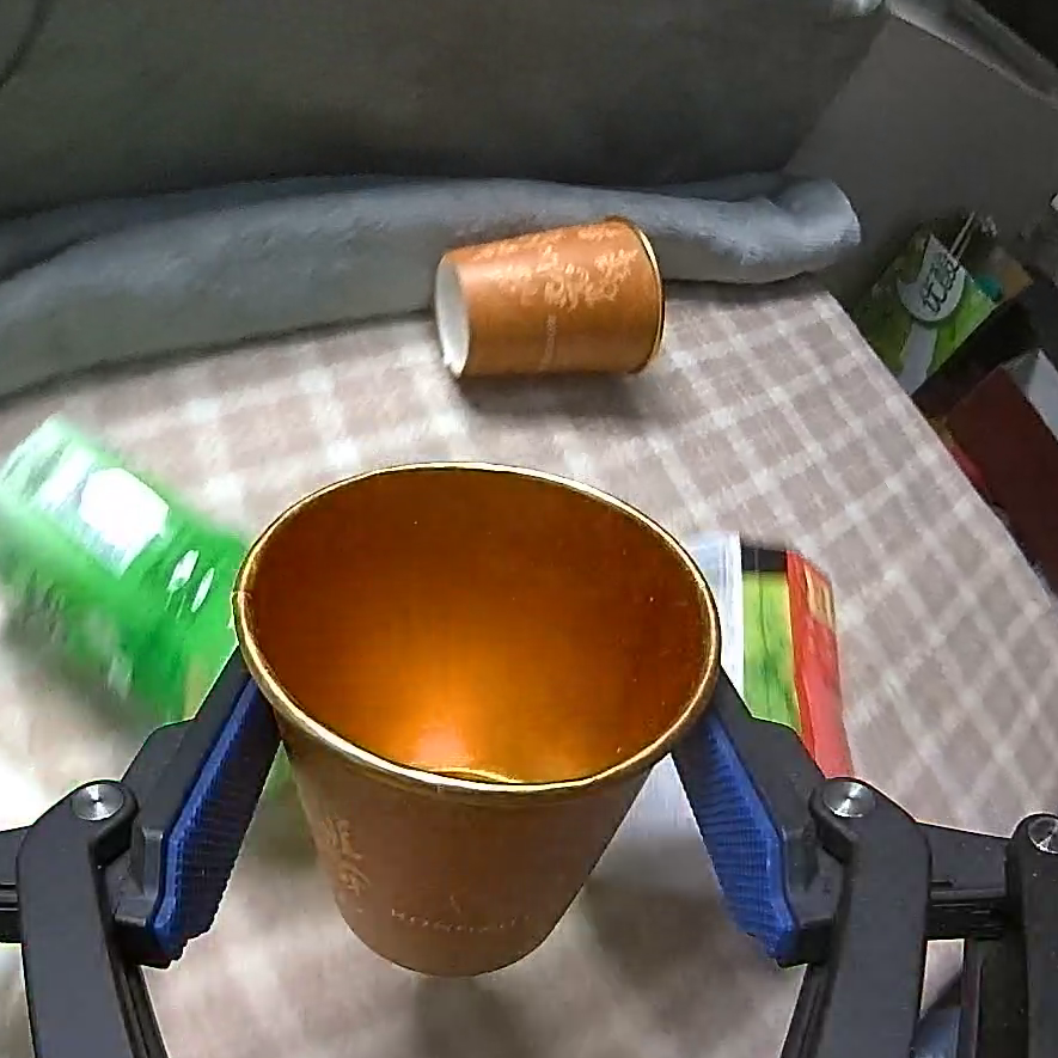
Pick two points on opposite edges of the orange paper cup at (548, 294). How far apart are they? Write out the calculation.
Real span: about 5.9 cm
Endpoints: (547, 230), (551, 371)
Apparent span = sqrt((551 - 547)^2 + (371 - 230)^2) = 141 px
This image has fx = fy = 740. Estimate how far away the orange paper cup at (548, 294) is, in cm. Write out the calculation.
Distance = focal length * real span / apparent span = 740 * 5.9 / 141 = 31.0 cm
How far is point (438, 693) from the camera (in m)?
0.142
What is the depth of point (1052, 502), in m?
0.599
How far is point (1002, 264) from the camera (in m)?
0.680
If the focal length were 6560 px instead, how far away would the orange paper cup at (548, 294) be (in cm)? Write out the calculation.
Distance = focal length * real span / apparent span = 6560 * 5.9 / 141 = 274.5 cm
